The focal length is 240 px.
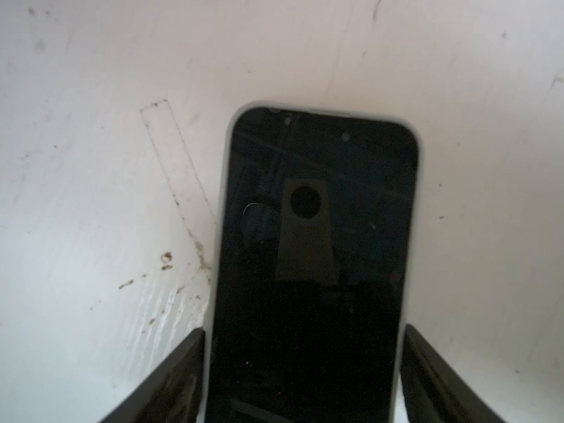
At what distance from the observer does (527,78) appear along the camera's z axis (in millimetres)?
89

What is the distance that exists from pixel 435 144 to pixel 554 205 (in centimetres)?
5.5

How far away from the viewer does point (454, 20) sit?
0.296 feet

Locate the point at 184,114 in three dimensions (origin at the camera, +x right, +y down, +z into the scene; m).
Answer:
(-0.039, -0.037, 0.098)

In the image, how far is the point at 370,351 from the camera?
0.284ft

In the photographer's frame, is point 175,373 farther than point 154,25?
No

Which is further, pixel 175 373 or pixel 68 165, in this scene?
pixel 68 165

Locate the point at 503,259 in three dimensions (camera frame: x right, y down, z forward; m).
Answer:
(0.092, 0.019, 0.092)

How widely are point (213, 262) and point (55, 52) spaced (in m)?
0.10

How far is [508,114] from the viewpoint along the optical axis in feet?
0.29

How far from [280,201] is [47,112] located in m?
0.10

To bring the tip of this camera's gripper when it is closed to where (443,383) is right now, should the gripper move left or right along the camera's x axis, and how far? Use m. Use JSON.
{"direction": "right", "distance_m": 0.037}

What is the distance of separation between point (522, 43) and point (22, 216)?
212mm

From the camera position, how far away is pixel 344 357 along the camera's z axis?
0.286 feet

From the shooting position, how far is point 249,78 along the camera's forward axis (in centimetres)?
9.6

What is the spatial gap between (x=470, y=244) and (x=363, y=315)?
0.05 meters

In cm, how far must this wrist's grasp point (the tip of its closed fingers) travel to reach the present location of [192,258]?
5.2

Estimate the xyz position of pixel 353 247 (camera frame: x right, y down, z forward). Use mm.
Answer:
(27, 12, 87)

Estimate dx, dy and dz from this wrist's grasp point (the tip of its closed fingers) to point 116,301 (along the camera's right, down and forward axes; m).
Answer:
(-0.073, -0.014, 0.006)

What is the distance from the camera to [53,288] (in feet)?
0.34

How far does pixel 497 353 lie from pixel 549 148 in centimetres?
8.3

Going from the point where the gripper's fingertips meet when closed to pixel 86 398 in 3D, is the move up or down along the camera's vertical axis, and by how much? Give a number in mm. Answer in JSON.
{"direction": "down", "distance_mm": 21}

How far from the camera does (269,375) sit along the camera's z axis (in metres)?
0.09

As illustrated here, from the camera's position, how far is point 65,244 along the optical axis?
10.1 cm
